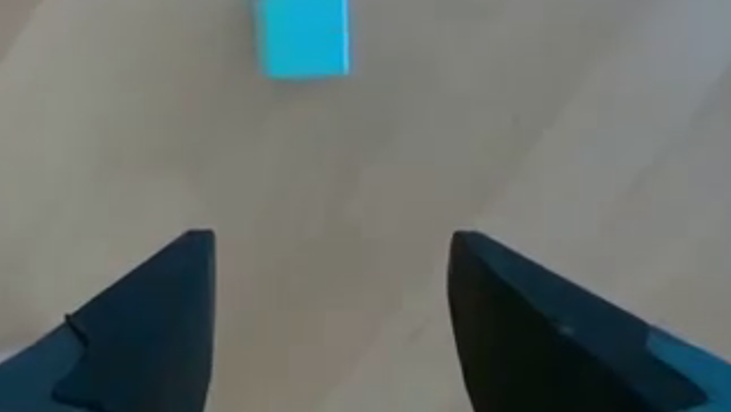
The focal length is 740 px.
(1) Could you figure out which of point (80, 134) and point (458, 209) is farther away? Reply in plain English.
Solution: Measured from the camera, the farther of point (80, 134) and point (458, 209) is point (458, 209).
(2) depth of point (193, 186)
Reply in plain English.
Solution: The photo places point (193, 186) at a depth of 286mm.
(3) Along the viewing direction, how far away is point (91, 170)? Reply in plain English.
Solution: Point (91, 170) sits 275mm from the camera.
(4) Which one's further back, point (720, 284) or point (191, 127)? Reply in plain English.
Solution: Comparing how far point (720, 284) and point (191, 127) are from the camera, the farther is point (720, 284).
